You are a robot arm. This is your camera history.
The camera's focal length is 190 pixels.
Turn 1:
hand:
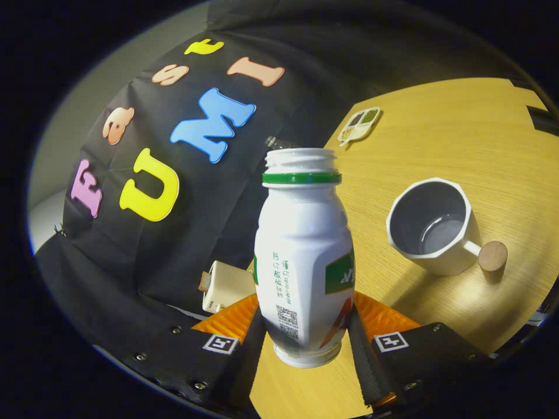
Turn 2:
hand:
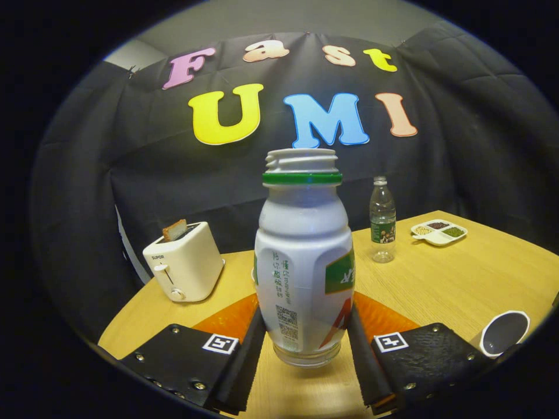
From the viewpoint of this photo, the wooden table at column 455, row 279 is 213 mm away.
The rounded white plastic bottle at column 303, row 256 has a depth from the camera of 76 mm.
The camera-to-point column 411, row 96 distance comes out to 692 mm.
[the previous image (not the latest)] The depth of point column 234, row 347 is 62 mm.
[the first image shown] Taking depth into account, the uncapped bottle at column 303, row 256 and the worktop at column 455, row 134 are 340 mm apart.
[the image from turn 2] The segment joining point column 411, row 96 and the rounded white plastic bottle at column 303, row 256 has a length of 1210 mm.
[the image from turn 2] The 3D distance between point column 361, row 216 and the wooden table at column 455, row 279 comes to 523 mm.
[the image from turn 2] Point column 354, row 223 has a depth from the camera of 722 mm.
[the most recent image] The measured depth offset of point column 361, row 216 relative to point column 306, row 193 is 644 mm.
